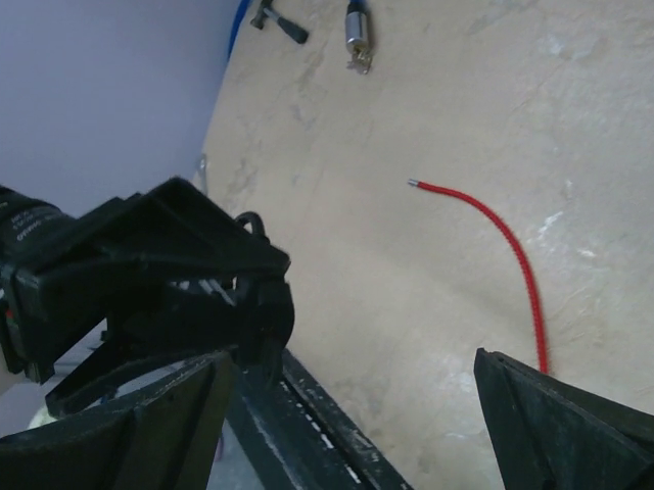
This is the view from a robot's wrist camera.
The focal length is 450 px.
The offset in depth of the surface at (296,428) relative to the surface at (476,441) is 6.4 inches.
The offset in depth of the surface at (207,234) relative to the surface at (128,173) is -22.1 inches.
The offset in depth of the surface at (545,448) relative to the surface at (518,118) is -9.4 inches.
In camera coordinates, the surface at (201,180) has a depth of 31.6 inches.
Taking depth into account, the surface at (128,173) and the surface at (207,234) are 25.3 inches apart.
